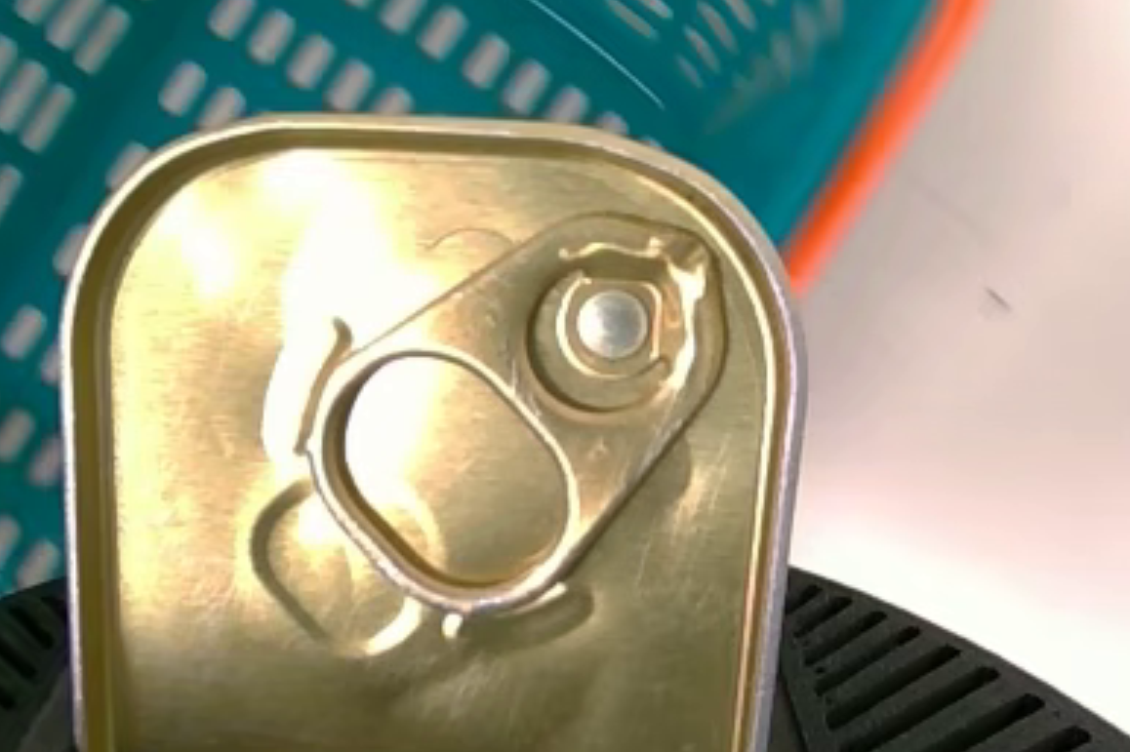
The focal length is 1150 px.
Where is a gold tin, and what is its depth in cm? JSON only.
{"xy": [434, 399], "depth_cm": 9.2}
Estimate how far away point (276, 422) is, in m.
0.094
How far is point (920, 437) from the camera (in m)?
0.305
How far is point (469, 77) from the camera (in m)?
0.440
